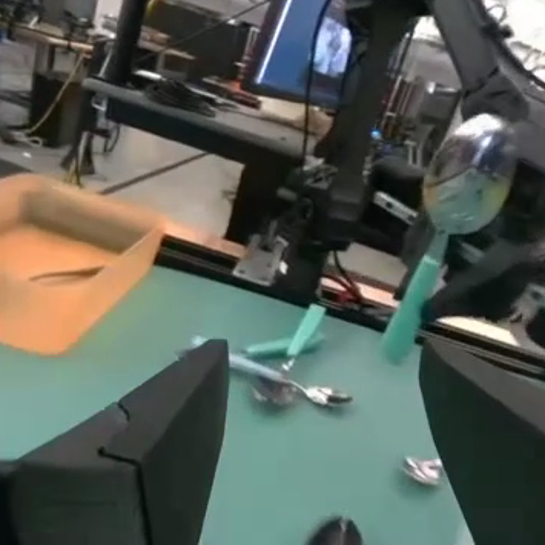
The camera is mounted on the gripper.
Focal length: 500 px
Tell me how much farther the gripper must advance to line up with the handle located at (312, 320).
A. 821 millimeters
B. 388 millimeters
B. 388 millimeters

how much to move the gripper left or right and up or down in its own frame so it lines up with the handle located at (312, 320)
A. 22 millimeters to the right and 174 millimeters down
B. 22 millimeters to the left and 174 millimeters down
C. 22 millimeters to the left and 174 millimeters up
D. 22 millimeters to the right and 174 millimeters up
A. 22 millimeters to the right and 174 millimeters down

